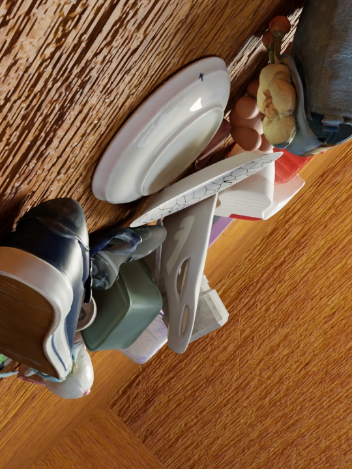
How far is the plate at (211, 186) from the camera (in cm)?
67.7
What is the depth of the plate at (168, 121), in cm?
59.0
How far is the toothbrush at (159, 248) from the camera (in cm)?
78.5
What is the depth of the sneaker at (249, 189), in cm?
91.3
